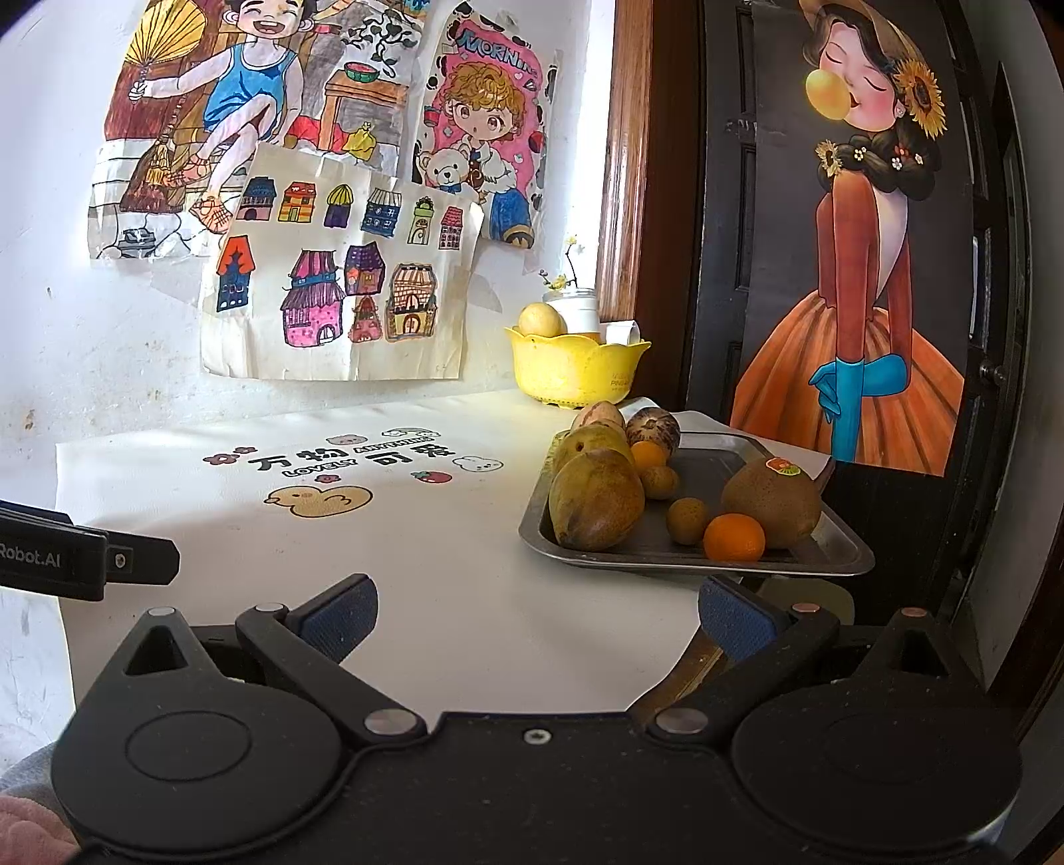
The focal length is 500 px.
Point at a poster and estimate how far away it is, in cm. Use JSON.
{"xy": [489, 91], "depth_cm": 59.1}
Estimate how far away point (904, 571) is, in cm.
97.2
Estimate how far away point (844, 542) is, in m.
0.256
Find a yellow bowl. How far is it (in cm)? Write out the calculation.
Position in the image: (570, 370)
Edges: (514, 365), (633, 376)
Apparent size = √((633 - 514)² + (376 - 365)²) = 120 px
Physical size ≈ 16.5 cm
Distance from the camera = focal length × physical size / apparent size = 500 × 16.5 / 120 = 68.8 cm
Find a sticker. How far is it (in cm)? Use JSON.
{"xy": [308, 503], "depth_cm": 29.2}
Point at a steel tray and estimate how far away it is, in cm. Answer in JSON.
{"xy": [707, 458], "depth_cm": 46.0}
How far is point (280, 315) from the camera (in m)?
0.477
